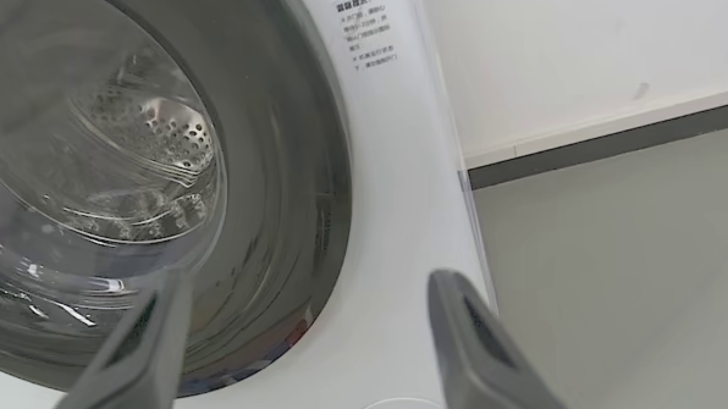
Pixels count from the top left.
distance from camera to pixel <307, 65>? No need to be exact.

0.37m

Compute the norm of the vector from pixel <327, 365> to pixel <693, 186>. No need to be exact.

0.68m

What is the distance between pixel <83, 233> and pixel <205, 342>, measured point to point? No need to be exact.

0.17m

